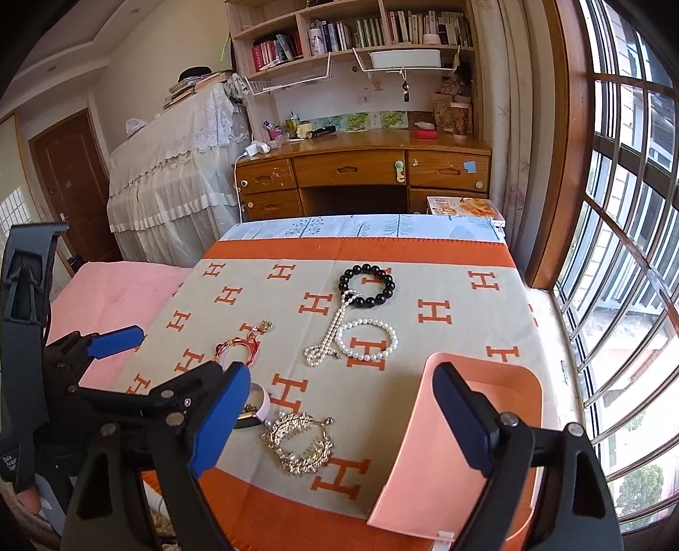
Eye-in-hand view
Give an estimate of the distance between the surface at 389,446 and the surface at 339,205. [millimetres]
=> 1122 millimetres
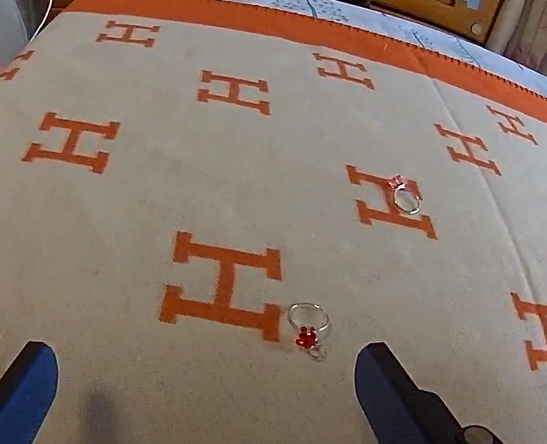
Give an estimate of the distance between the surface at 254,40 and the surface at 152,58. [millimetres]
=> 95 millimetres
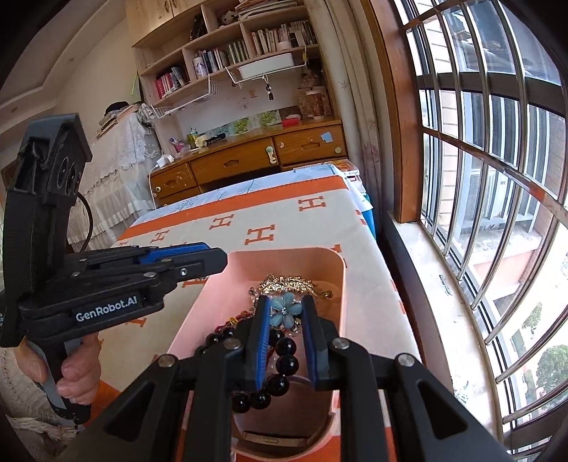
Give an estimate of the distance between the surface at 189,248 and the surface at 262,81. [millimetres]
=> 1522 millimetres
